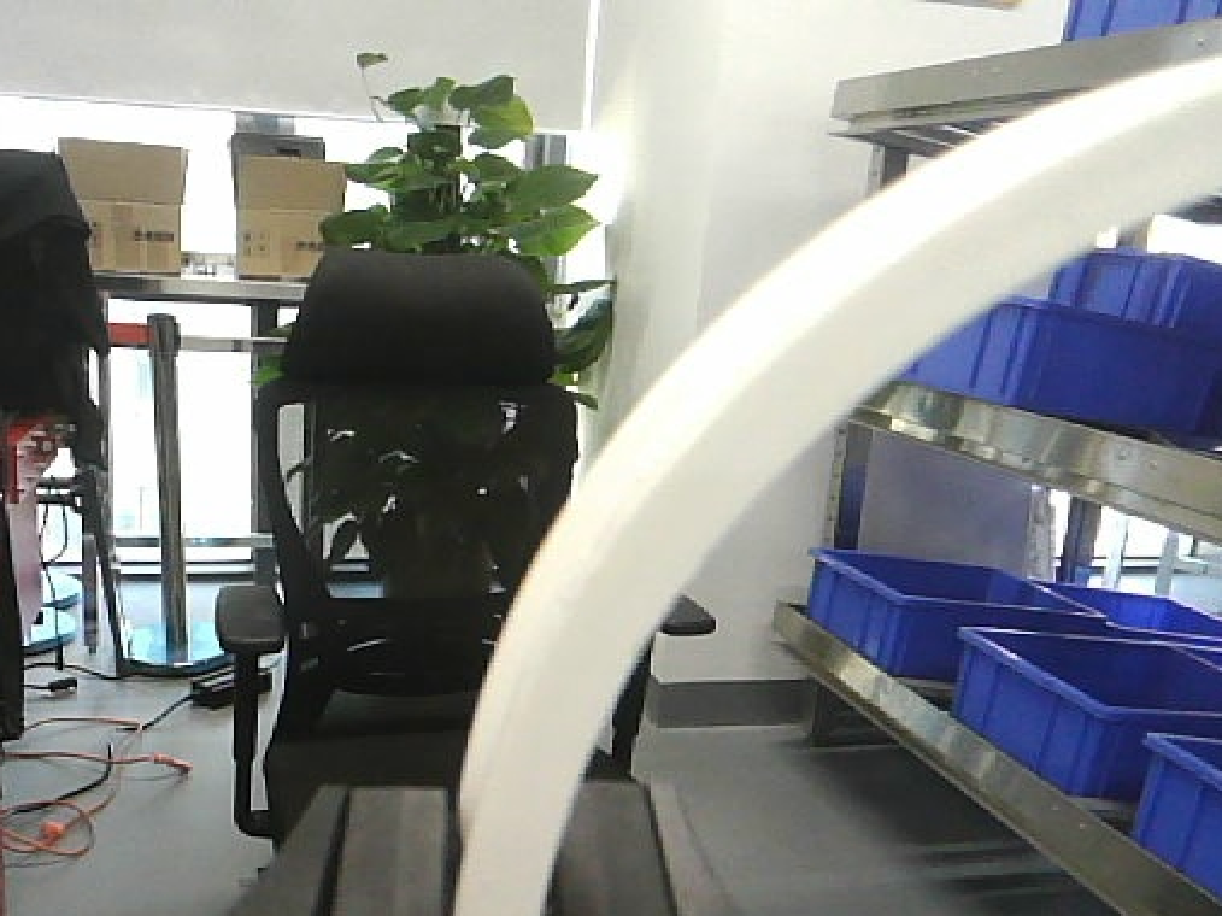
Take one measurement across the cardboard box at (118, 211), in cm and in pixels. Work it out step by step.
Physical size ≈ 27.3 cm
Endpoints: (116, 271), (122, 143)
Size in pixels = sqrt((122 - 116)^2 + (271 - 143)^2) = 128 px
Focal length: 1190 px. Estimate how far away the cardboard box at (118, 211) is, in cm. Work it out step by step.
Distance from the camera = focal length * physical size / size in pixels = 1190 * 27.3 / 128 = 253.8 cm
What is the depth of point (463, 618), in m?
1.749
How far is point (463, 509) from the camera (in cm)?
174.3
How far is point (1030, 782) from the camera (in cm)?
175.9
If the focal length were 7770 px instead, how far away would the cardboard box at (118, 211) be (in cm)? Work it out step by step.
Distance from the camera = focal length * physical size / size in pixels = 7770 * 27.3 / 128 = 1657.2 cm
